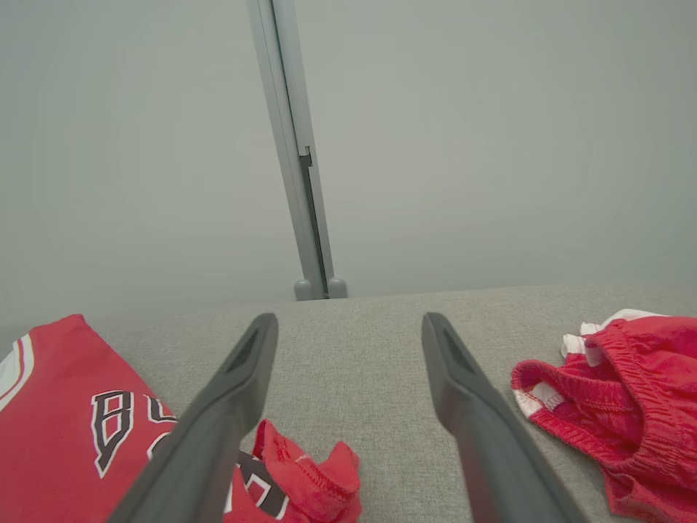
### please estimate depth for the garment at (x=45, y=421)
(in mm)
210 mm

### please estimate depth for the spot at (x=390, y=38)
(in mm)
588 mm

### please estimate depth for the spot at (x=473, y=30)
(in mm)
575 mm

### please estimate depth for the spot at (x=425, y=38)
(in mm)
584 mm

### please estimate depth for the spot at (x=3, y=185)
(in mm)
730 mm

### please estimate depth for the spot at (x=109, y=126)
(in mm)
672 mm

